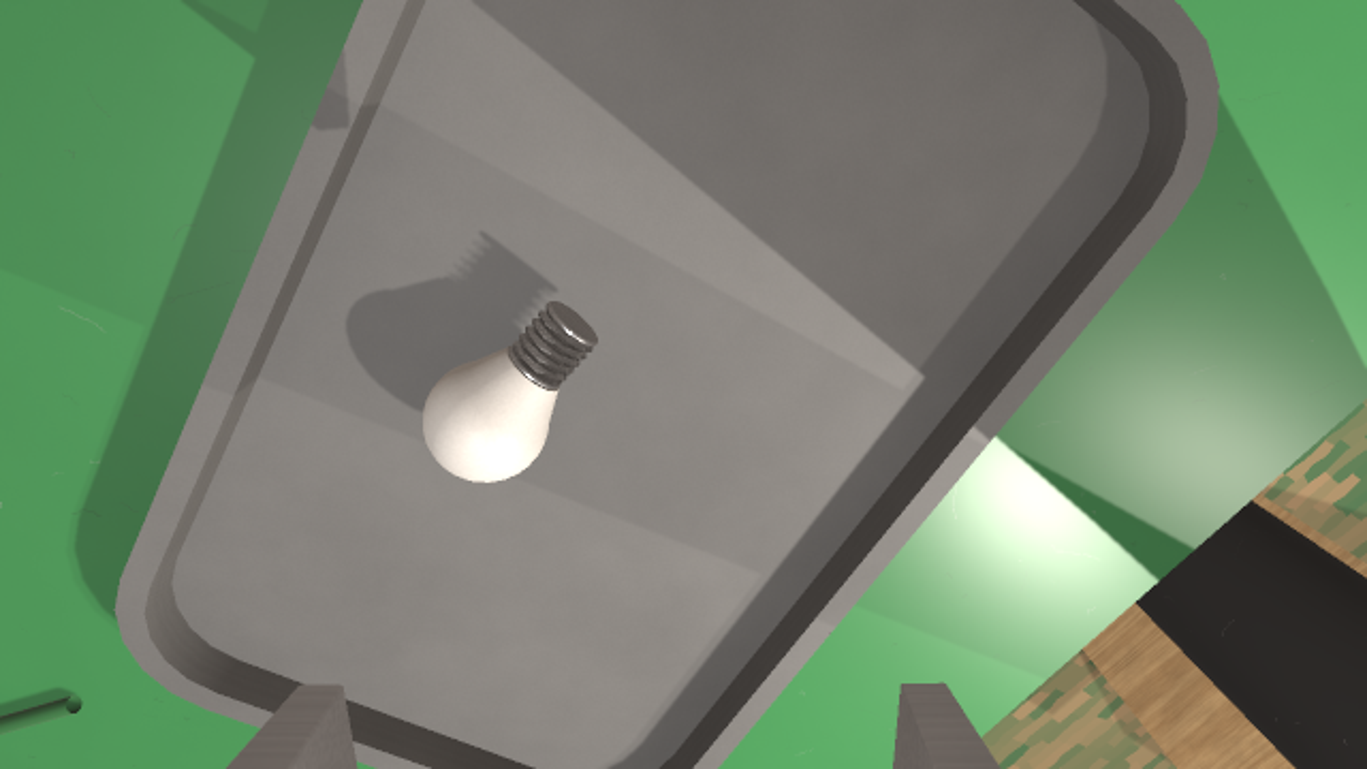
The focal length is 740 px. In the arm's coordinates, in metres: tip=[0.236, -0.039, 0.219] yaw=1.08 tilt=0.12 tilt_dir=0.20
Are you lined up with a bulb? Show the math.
Bulb: pixel (505, 398)
Going straight down, the gripper lands at: (624, 408)
Gap right in the picture ~ -0.030 m
Gap up in the picture ~ 0.017 m
Picture right, in the arm's axes = (cos(yaw), sin(yaw)) = (cos(1.08), sin(1.08)) = (0.471, 0.882)
Picture up, in the arm's axes = (-sin(yaw), cos(yaw)) = (-0.882, 0.471)
Move = gap right * picture right + gap up * picture up = -0.030 * (0.471, 0.882) + 0.017 * (-0.882, 0.471) = (-0.029, -0.018) m
Goal = tip + move = (0.236, -0.039) + (-0.029, -0.018) = (0.207, -0.057) m
Distance to move = sqrt((-0.029)**2 + (-0.018)**2) = 0.034 m
Lined up (within 0.02 m)? 0.034 >= 0.02, so no
